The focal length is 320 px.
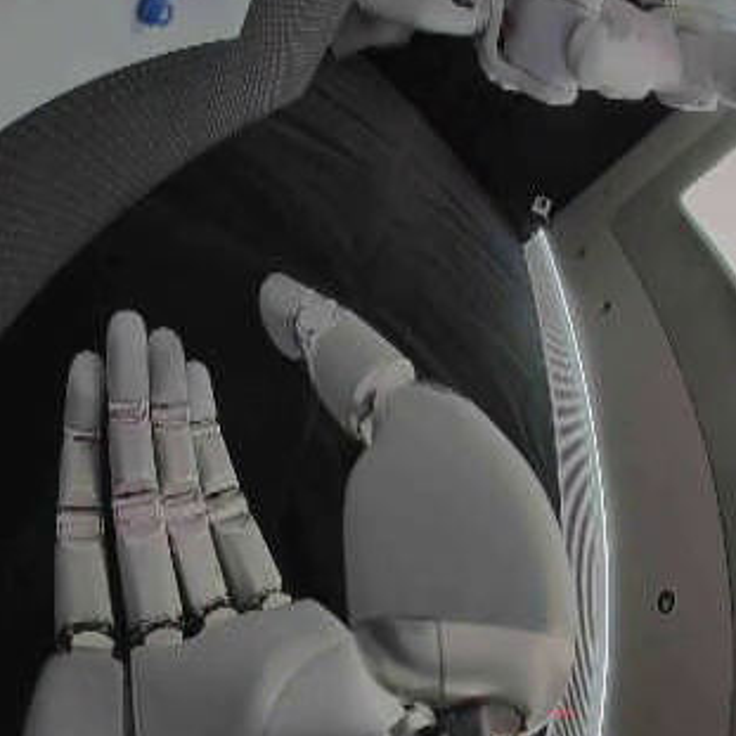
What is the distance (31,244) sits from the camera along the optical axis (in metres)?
0.14

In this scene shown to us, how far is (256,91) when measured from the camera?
417mm

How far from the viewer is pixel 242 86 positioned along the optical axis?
14.29 inches

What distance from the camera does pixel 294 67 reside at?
1.611 feet

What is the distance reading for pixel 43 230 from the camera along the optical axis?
0.15 metres

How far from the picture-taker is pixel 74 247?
0.20 meters

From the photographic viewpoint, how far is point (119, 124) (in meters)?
0.18

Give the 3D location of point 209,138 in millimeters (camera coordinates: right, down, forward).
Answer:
(-201, -263, 366)

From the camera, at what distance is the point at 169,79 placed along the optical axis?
21.5 centimetres

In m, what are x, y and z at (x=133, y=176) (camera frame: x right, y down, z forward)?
(-0.224, -0.168, 0.246)

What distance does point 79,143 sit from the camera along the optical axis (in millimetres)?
150

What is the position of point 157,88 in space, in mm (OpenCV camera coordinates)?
(-170, -211, 206)
